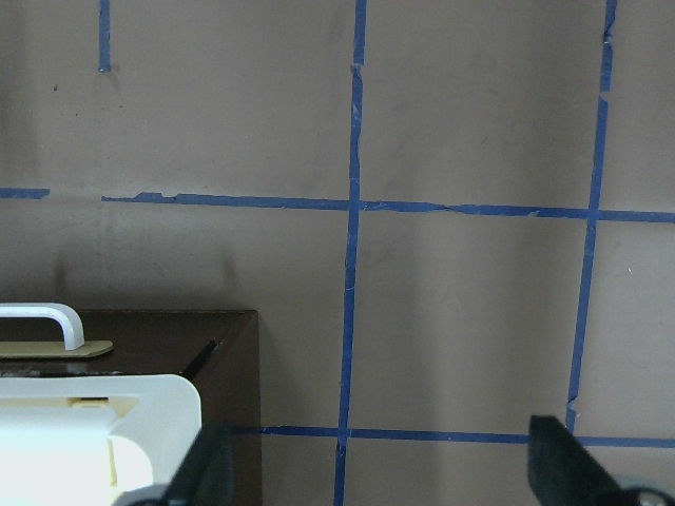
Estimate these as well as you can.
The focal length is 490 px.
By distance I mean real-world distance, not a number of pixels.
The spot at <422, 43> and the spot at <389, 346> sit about 11.8 in from each other.
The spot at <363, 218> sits 19.1 in from the camera.
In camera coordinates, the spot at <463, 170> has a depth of 18.9 in.
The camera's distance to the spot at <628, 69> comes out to 18.4 in.
